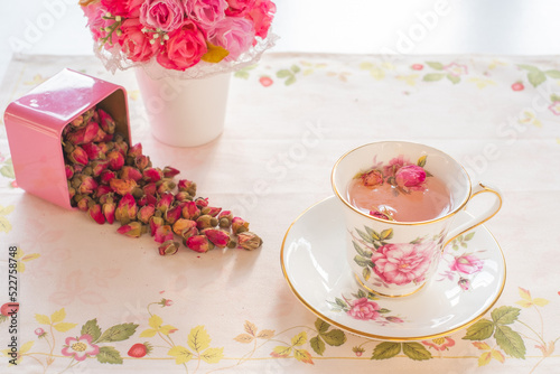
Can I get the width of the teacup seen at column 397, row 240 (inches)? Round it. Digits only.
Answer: 3
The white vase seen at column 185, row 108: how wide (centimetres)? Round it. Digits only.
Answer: 6
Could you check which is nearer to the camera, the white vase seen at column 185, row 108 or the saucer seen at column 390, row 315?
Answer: saucer
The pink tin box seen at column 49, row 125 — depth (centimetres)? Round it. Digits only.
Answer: 72
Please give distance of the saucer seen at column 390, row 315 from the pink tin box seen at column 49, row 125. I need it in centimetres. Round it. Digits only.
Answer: 27
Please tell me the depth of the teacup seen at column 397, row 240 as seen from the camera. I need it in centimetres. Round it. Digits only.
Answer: 64
